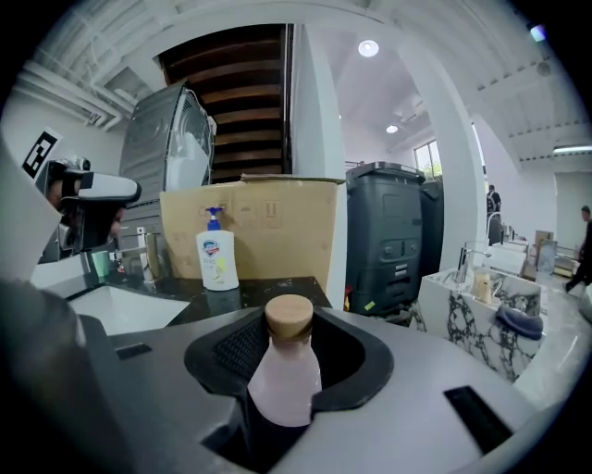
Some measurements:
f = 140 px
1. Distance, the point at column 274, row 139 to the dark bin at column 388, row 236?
approx 170.9 cm
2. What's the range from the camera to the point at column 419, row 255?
I'd estimate 74.4 cm.
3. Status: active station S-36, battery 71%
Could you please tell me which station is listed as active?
The active station is S-36.
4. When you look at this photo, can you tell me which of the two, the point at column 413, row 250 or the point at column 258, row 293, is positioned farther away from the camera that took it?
The farther one is the point at column 413, row 250.
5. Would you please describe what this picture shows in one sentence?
A wide-angle view from a gripper shows a pink bottle with a wooden-looking cap between its jaws, with a white pump bottle, a cardboard box and dark bins in a white-walled room behind it.
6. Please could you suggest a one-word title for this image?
Gripper
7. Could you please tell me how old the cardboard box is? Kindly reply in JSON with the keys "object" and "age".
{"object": "cardboard box", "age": "cannot be determined from the photo"}
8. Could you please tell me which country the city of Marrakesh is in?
Morocco
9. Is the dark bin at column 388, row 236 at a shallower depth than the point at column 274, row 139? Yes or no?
Yes.
